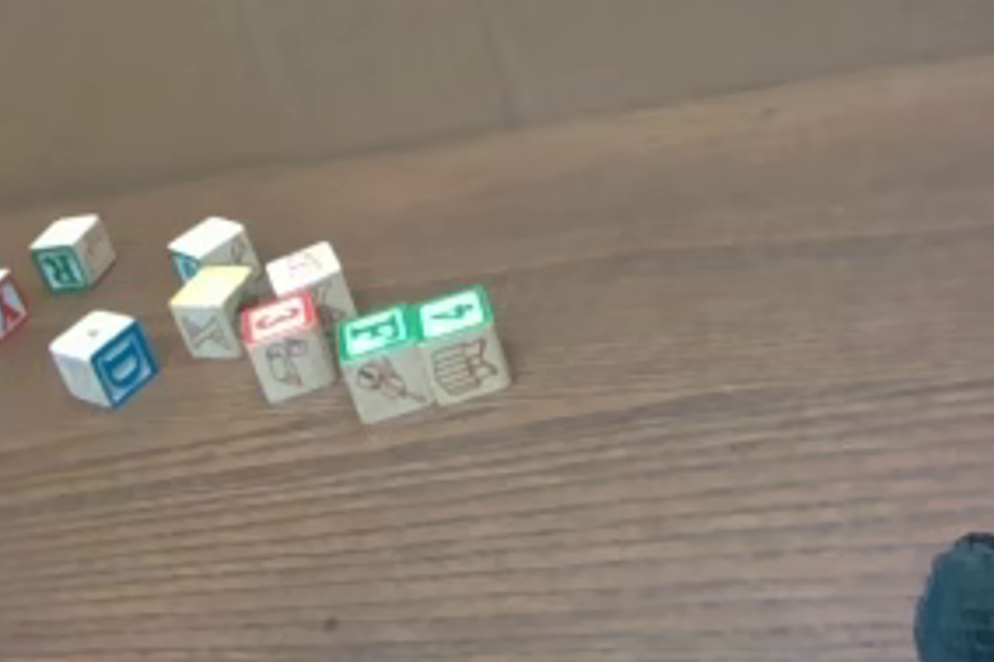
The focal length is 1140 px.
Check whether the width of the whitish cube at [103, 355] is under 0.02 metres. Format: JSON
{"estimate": false}
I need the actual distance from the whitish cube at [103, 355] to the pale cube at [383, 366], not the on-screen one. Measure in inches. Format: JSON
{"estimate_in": 5.6}
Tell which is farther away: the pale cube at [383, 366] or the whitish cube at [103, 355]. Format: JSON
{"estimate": "whitish cube"}
